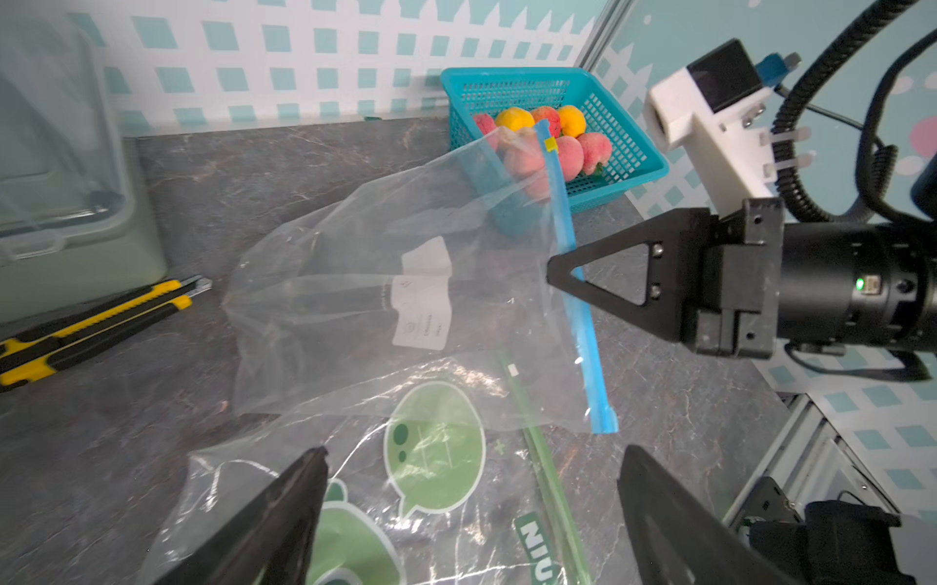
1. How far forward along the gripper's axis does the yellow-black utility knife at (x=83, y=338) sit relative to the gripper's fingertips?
~16.6 cm
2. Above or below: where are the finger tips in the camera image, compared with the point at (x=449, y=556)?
Above
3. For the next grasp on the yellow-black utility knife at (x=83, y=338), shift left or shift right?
Left
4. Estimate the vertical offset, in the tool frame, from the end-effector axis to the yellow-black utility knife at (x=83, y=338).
Down: 7.6 cm
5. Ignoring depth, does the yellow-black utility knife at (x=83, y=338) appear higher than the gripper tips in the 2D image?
Yes
